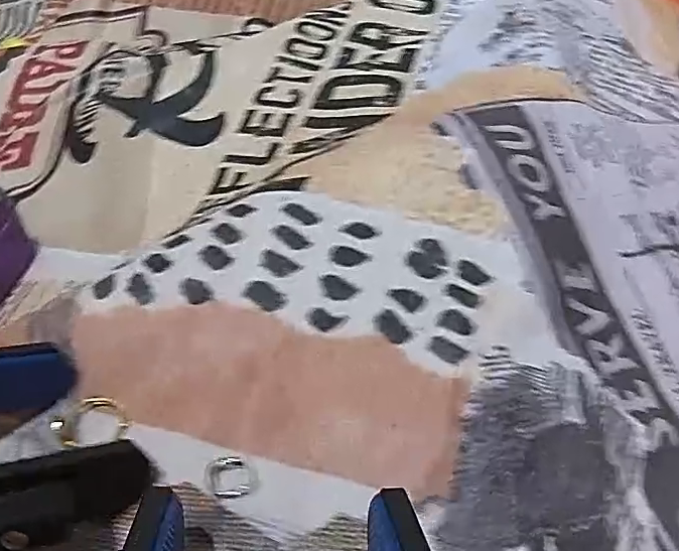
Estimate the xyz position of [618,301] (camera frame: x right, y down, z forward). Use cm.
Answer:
(8.8, 0.6, 18.3)

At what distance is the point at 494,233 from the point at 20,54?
33.2 centimetres

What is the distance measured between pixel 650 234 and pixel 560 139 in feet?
0.15

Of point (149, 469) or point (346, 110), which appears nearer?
point (149, 469)

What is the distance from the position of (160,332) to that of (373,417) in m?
0.06

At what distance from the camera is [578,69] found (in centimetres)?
27.1

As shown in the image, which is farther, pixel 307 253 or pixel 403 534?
pixel 307 253

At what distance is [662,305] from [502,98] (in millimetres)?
98

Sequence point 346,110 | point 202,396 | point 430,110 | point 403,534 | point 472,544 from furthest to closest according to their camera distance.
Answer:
point 346,110
point 430,110
point 202,396
point 472,544
point 403,534

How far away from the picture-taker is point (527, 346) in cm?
16.1

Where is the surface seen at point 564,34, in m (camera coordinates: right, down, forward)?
(0.124, -0.133, 0.307)

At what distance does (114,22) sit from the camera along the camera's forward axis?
19.83 inches

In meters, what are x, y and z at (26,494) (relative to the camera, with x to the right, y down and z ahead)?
(-0.063, 0.043, 0.109)

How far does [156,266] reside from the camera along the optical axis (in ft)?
0.59

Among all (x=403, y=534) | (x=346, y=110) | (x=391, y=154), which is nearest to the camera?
(x=403, y=534)

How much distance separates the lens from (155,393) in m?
0.15

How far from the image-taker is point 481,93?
0.770ft

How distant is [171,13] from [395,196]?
410 mm

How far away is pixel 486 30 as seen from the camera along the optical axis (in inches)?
12.38

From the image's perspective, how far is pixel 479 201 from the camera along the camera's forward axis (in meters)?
0.19

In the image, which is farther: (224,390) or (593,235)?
(593,235)

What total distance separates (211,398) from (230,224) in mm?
61

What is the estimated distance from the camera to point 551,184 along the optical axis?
0.669 feet
